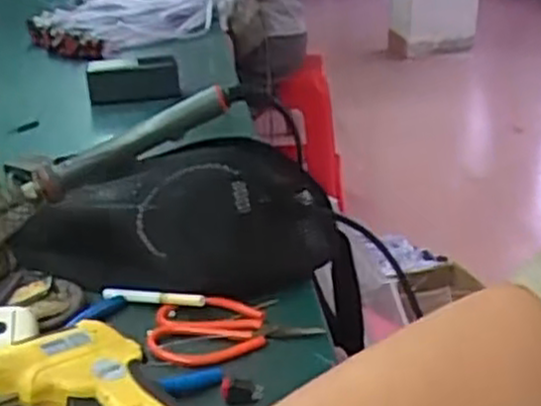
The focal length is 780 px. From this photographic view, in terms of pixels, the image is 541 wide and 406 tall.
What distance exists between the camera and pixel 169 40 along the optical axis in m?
1.40

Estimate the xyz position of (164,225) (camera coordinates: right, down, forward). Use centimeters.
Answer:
(-7.7, 1.6, 56.7)

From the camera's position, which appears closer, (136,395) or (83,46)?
(136,395)

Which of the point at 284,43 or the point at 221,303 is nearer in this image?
the point at 221,303

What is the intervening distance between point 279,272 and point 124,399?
0.21 metres

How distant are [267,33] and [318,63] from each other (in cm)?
18.9

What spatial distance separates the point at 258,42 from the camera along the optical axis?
2106mm

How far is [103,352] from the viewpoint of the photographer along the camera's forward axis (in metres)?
0.44

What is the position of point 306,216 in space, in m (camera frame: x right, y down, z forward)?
(0.027, 0.011, 0.611)

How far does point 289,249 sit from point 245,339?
105mm

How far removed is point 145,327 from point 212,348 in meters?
0.07

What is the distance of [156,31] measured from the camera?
4.770 feet

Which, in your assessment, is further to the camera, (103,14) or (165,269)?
(103,14)

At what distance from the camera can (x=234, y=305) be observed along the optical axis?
1.799ft

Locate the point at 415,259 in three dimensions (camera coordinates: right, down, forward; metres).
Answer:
(0.365, 0.147, 2.003)

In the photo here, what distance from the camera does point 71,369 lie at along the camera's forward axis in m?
0.42

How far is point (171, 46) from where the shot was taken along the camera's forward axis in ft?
4.56

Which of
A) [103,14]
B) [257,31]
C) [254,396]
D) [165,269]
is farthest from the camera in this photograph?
[257,31]

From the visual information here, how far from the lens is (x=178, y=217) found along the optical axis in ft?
1.88

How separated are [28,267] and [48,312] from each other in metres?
0.10

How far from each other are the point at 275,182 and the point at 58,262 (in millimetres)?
181

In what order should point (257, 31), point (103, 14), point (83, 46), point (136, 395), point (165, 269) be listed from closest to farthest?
point (136, 395), point (165, 269), point (83, 46), point (103, 14), point (257, 31)

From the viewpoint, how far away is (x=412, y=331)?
0.32 m
